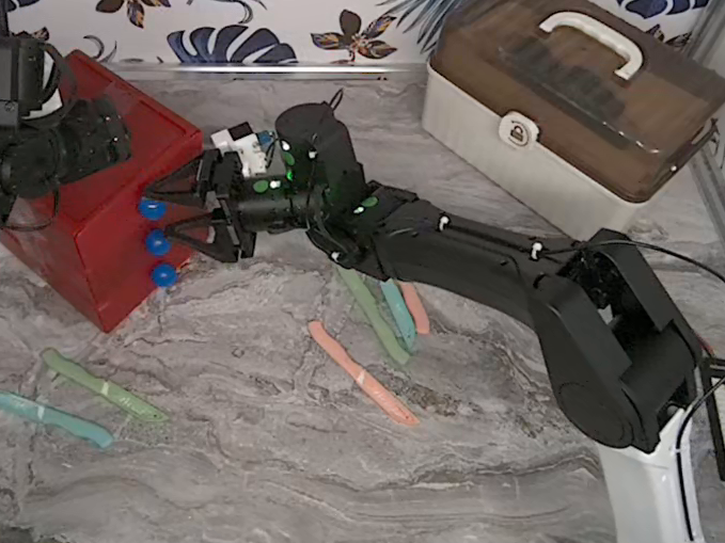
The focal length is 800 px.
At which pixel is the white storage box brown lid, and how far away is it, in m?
(533, 69), 0.946 m
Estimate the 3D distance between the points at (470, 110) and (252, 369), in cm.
42.8
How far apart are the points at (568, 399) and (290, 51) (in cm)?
79.3
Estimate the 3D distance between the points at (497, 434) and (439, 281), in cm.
33.0
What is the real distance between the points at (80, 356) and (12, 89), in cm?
43.0
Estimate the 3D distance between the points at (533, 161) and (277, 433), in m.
0.45
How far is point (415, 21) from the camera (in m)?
1.22
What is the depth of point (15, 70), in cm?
63.0
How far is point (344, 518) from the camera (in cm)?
83.5
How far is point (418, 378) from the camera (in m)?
0.93
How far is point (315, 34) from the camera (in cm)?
123.9
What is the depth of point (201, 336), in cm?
96.4
